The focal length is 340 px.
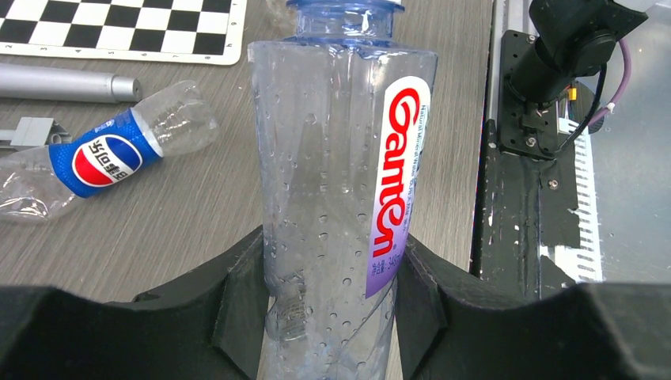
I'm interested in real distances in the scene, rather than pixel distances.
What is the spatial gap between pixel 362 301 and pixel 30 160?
12.86 inches

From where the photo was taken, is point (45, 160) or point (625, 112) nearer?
point (45, 160)

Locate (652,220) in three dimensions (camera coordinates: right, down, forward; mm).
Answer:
(355, 33, 379)

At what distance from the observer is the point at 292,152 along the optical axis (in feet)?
0.298

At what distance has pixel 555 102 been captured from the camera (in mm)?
425

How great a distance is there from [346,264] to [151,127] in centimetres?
27.8

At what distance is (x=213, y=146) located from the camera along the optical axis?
36.7 centimetres

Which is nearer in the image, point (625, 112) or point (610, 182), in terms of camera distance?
point (610, 182)

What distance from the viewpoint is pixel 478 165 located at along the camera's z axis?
0.390 metres

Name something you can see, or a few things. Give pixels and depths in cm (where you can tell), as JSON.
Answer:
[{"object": "tabletop", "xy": [198, 214], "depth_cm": 33.5}, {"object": "empty-looking Pepsi bottle", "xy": [102, 158], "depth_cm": 29.4}, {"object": "clear bottle", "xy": [332, 198]}]

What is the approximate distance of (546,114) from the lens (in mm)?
417

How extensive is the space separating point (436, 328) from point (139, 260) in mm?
311

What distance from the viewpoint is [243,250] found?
0.360 feet

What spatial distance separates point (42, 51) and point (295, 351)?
482mm

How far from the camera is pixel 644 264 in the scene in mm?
356

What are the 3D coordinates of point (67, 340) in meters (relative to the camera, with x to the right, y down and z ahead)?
(-0.031, 0.017, 0.039)

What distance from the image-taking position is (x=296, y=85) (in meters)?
0.084

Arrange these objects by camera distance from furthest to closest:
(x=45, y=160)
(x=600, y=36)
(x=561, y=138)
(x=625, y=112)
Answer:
(x=625, y=112), (x=561, y=138), (x=600, y=36), (x=45, y=160)
